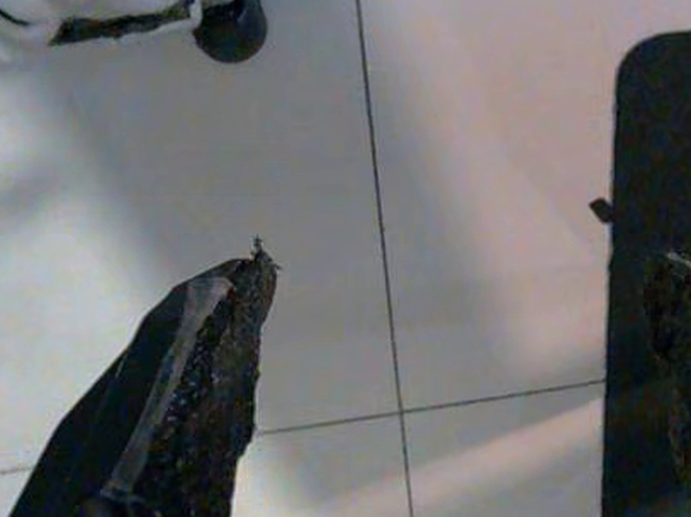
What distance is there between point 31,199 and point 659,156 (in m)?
0.575

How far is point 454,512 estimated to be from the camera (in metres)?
0.824

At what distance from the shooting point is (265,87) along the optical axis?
59.9 cm

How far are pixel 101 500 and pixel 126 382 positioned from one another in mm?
14

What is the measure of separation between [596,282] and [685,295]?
0.621 m

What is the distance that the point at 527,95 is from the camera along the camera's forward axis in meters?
0.600

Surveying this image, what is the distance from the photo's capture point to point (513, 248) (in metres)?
0.669

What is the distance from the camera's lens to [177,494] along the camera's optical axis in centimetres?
7.7

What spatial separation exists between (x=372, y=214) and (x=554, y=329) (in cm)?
23.2

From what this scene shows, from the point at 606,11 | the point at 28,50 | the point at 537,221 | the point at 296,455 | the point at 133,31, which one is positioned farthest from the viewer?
the point at 296,455

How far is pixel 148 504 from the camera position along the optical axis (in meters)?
0.071

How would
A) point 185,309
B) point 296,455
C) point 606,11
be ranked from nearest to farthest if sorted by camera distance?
point 185,309, point 606,11, point 296,455

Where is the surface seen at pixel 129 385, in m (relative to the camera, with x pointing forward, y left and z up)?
(0.078, 0.023, -0.014)

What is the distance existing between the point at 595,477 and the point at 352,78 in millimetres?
544

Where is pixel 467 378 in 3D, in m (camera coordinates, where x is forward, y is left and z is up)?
(0.741, -0.131, -0.128)

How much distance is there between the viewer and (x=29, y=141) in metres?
0.615

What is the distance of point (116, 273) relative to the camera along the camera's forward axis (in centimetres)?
66.9

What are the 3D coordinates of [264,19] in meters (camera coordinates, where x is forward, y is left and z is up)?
(0.566, 0.068, 0.199)

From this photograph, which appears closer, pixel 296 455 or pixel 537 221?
pixel 537 221

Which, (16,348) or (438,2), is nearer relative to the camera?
(438,2)

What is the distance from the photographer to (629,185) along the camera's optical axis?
2.074ft

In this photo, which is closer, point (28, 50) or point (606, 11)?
point (28, 50)

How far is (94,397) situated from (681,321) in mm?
78
